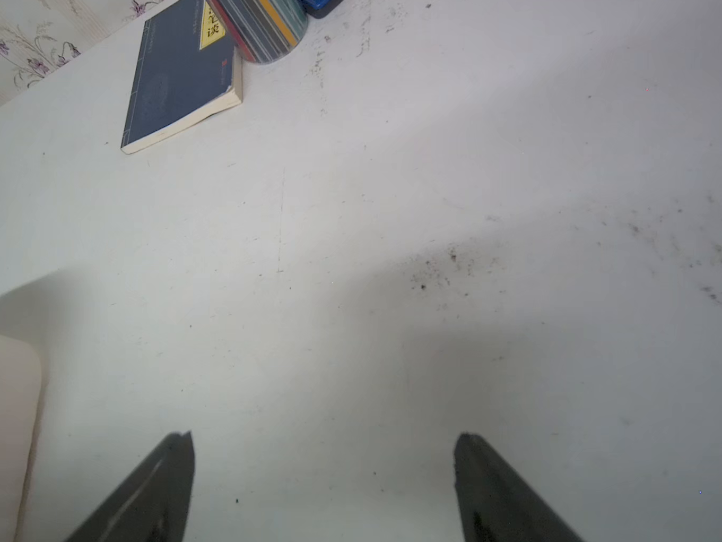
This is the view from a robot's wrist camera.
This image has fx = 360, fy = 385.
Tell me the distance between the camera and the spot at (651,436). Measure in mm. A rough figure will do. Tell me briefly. Estimated at 154 mm.
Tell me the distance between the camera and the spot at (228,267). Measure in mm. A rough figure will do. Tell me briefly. Estimated at 233 mm.
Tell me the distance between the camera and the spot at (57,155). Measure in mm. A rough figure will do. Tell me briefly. Estimated at 351 mm.
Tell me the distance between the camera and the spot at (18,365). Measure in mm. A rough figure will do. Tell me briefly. Estimated at 233 mm.
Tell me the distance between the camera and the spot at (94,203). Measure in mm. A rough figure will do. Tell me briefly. Estimated at 301 mm.
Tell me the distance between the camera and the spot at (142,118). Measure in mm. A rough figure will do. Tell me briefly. Estimated at 308 mm.
